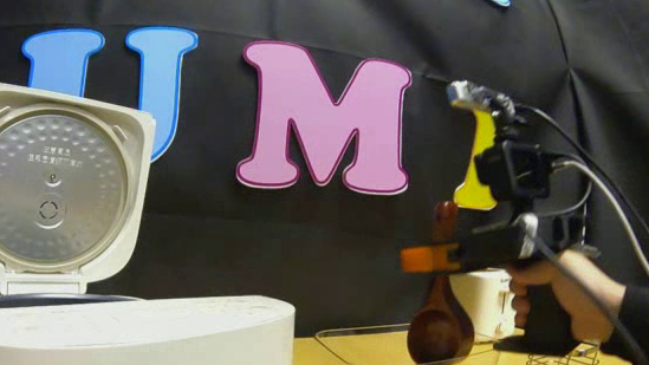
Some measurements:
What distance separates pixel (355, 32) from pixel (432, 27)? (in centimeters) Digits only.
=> 18.2
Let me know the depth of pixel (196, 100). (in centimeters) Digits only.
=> 61.4
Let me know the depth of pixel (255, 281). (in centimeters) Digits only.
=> 68.5
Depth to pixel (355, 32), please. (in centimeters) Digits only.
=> 72.8
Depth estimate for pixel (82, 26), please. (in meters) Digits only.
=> 0.530
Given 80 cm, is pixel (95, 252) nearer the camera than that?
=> Yes
